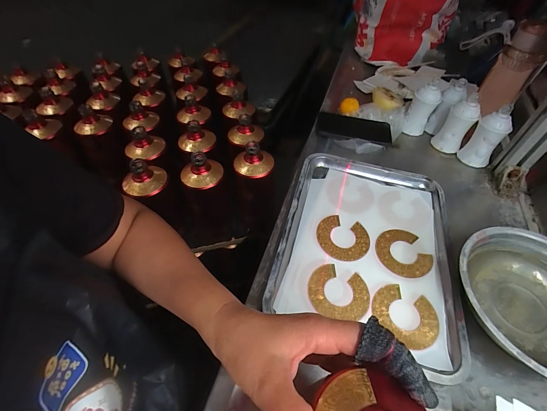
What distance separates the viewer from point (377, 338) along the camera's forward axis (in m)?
0.180

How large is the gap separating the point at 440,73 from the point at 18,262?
3.176ft

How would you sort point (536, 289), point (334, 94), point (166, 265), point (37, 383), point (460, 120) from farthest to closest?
point (334, 94) > point (460, 120) > point (536, 289) > point (166, 265) > point (37, 383)

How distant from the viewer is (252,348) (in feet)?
0.624

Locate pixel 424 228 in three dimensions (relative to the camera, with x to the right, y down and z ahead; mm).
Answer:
(252, 39, 458)

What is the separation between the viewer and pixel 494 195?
531mm

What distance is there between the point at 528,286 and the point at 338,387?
403mm

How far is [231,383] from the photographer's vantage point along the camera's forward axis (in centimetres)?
31.3

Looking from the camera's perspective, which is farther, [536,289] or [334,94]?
[334,94]

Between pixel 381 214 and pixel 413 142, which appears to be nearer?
pixel 381 214

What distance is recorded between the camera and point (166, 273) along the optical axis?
0.275m

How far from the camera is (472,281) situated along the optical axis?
0.400 m

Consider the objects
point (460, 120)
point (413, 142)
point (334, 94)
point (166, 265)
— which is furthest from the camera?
point (334, 94)

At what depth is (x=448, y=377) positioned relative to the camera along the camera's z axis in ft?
1.034

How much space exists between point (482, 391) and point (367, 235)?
23.0 centimetres

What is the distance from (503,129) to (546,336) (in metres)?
0.359

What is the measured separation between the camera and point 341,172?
536 millimetres

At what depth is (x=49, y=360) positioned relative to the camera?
0.172 metres

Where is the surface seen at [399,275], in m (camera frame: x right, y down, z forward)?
(0.187, 0.104, 0.409)

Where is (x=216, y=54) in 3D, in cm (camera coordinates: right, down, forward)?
(-16.9, -44.7, 81.6)

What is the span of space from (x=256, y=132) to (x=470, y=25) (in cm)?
91.9

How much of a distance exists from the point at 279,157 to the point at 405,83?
98.4 cm

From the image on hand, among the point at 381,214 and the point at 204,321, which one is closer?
the point at 204,321
